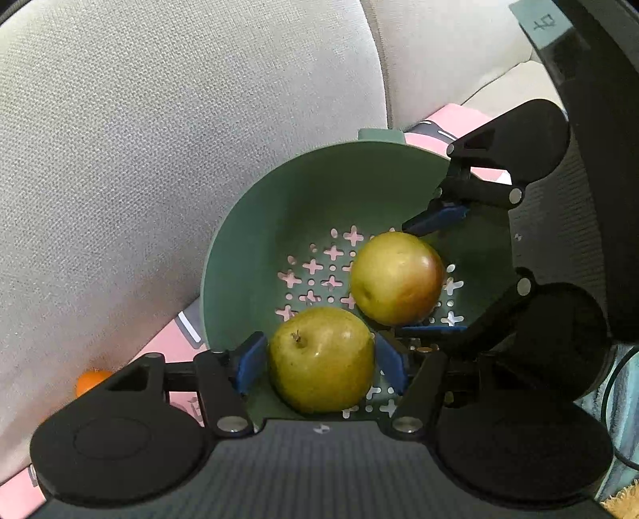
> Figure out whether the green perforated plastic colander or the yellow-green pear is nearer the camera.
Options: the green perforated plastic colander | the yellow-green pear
the yellow-green pear
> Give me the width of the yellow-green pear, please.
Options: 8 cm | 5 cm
5 cm
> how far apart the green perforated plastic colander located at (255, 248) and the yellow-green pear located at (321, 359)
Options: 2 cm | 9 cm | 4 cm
9 cm
